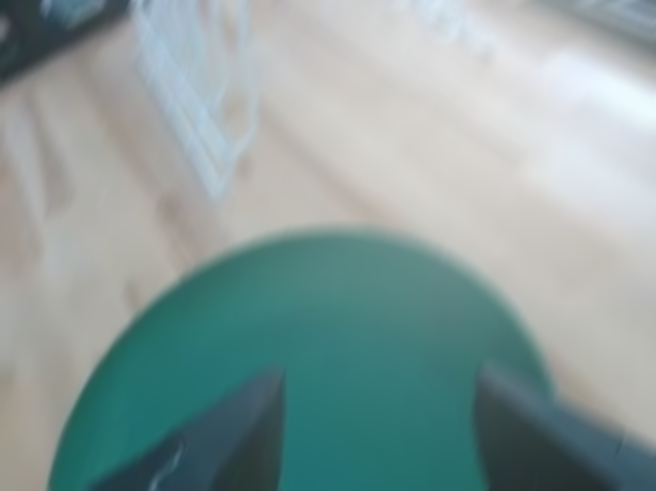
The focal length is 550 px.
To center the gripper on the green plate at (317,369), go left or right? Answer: left
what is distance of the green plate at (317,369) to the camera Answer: 0.307m
